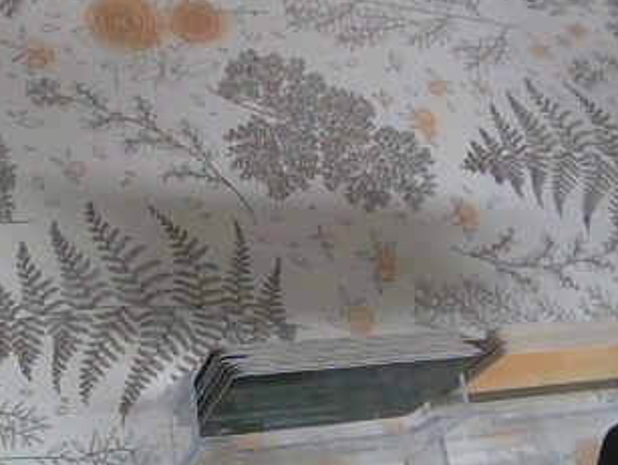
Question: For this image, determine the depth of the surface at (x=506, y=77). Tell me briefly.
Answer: The surface at (x=506, y=77) sits about 49.9 centimeters away.

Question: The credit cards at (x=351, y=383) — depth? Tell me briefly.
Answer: 26.1 centimeters or so.

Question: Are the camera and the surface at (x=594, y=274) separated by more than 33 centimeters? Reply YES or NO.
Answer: YES.

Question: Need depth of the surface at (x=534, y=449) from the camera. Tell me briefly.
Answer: Looks like 40.5 centimeters.

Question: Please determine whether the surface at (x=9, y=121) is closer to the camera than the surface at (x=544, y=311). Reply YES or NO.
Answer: YES.

